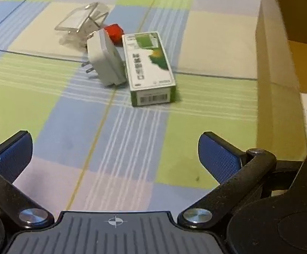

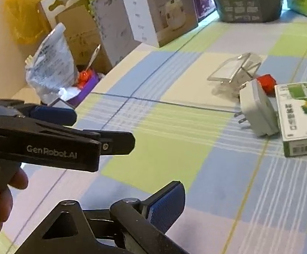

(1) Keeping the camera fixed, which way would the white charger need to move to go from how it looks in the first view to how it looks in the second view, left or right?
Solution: right
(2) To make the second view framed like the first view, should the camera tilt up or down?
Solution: down
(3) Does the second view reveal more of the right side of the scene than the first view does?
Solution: no
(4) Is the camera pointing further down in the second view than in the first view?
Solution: no
